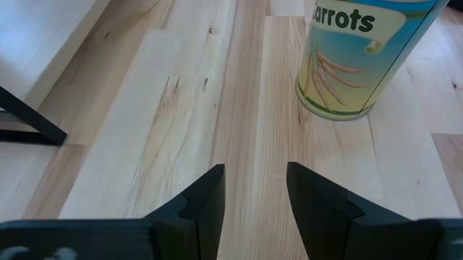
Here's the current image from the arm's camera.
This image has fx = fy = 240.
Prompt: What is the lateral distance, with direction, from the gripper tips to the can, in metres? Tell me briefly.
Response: I'd say 0.061 m right.

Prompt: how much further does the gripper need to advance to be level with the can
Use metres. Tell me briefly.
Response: Looks like 0.039 m.

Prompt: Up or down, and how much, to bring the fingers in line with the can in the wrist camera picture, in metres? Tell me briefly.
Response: Move 0.064 m up.

